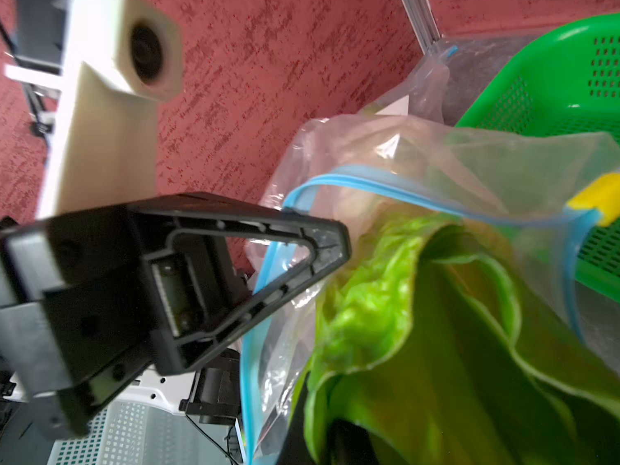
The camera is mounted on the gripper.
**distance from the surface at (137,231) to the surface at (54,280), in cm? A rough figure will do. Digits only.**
3

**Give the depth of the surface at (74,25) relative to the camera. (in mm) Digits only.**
96

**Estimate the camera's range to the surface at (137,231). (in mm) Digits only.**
103

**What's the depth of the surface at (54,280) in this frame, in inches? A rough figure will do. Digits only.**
3

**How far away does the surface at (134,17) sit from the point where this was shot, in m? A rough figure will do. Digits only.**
0.10

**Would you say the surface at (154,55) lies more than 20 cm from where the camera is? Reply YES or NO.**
NO

